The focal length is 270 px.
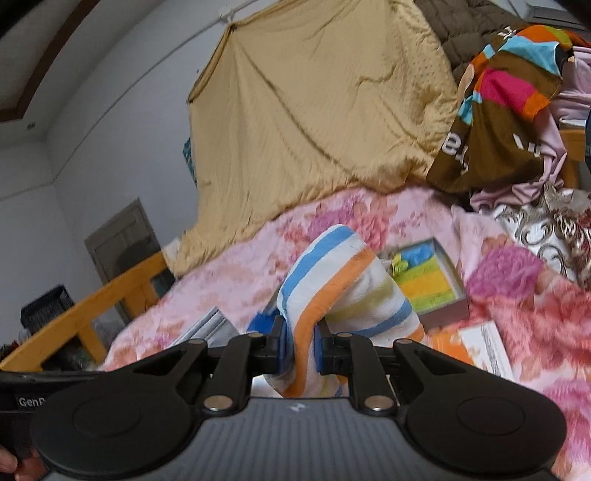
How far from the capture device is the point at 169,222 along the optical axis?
59.79 inches

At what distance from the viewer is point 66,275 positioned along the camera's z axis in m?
1.743

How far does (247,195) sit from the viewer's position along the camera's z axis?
947mm

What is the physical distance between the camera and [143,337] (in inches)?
17.58

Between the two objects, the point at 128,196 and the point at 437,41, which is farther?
the point at 128,196

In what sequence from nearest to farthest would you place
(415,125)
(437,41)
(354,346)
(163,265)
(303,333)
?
(354,346), (303,333), (437,41), (415,125), (163,265)

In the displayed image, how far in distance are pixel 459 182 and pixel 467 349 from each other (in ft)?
1.501

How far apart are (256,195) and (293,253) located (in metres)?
0.306

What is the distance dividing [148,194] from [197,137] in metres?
0.566

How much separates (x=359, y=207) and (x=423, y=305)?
40.4cm

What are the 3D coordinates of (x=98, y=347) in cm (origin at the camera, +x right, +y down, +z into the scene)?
(-49.7, 22.2, 52.2)

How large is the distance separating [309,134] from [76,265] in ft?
7.582

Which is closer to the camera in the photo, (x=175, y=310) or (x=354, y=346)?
(x=354, y=346)

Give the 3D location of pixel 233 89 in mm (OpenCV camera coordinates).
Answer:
(-297, -764, 1057)

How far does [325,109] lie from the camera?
2.952 ft

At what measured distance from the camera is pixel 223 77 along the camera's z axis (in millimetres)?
1087

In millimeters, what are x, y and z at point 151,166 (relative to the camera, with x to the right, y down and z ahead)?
(-880, -547, 1417)

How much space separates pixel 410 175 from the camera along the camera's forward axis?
653 mm

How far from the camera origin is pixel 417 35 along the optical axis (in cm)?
53.0

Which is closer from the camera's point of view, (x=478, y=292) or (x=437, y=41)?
(x=478, y=292)

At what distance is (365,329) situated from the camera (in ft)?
0.453

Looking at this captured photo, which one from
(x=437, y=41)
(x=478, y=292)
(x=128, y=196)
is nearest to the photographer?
(x=478, y=292)

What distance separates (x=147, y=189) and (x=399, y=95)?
1472 mm
